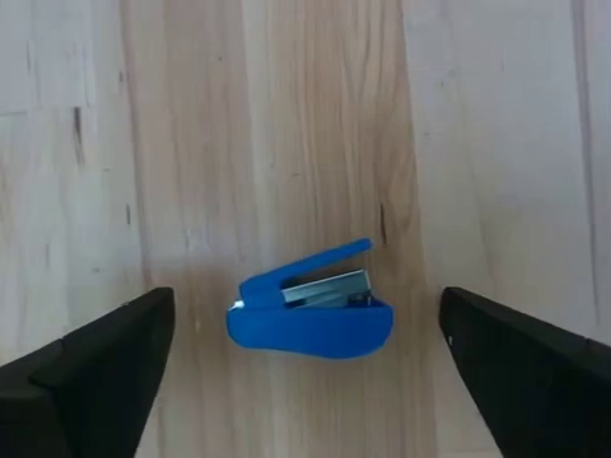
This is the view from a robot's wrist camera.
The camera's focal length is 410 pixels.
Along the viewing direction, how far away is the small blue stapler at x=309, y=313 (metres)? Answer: I'd estimate 0.097 m.
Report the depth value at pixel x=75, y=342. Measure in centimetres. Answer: Roughly 6.9 cm.
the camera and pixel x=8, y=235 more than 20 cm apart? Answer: no
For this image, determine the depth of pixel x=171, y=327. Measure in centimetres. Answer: That's 10.1 cm.
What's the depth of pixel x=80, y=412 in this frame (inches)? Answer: Its depth is about 2.4 in.
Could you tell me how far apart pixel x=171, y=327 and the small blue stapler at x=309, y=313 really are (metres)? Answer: About 0.035 m apart.
